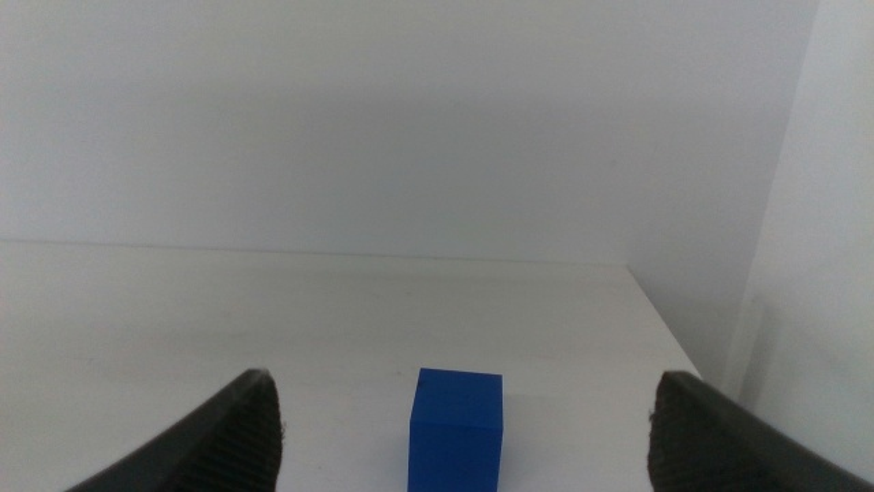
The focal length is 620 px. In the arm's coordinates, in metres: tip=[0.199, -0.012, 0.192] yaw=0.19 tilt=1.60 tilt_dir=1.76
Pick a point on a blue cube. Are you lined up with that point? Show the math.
Blue cube: pixel (458, 427)
Spot straight below the gripper: below the image
Gap right in the image ≈ 0.009 m
Gap up in the image ≈ 0.176 m
Image right, in the arm's axes = (cos(yaw), sin(yaw)) = (cos(0.19), sin(0.19)) = (0.982, 0.189)
Image up, in the arm's axes = (-sin(yaw), cos(yaw)) = (-0.189, 0.982)
Move = gap right * image right + gap up * image up = 0.009 * (0.982, 0.189) + 0.176 * (-0.189, 0.982) = (-0.024, 0.175) m
Goal = tip + move = (0.199, -0.012) + (-0.024, 0.175) = (0.175, 0.163) m
Distance to move = sqrt((-0.024)^2 + 0.175^2) = 0.177 m
Lined up (within 0.02 m)? 0.177 >= 0.02, so no
